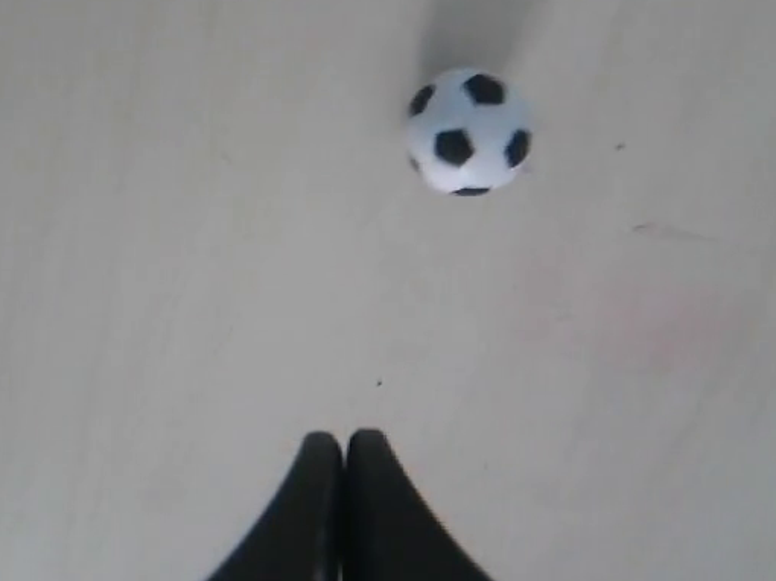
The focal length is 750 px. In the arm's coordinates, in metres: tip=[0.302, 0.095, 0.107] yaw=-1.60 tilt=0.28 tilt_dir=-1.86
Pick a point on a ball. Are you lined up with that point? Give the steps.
Ball: at (469, 131)
Where the gripper would land: (238, 230)
Gap right in the picture ≈ 0.056 m
Gap up in the picture ≈ 0.036 m
Picture right, in the arm's axes = (cos(yaw), sin(yaw)) = (cos(-1.60), sin(-1.60)) = (-0.029, -1.000)
Picture up, in the arm's axes = (-sin(yaw), cos(yaw)) = (1.000, -0.029)
Move = gap right × picture right + gap up × picture up = 0.056 × (-0.029, -1.000) + 0.036 × (1.000, -0.029) = (0.034, -0.057) m
Target = tip + move = (0.302, 0.095) + (0.034, -0.057) = (0.336, 0.038) m
Distance to move = √(0.034² + (-0.057)²) = 0.066 m
Lined up (within 0.02 m)? 0.066 ≥ 0.02, so no
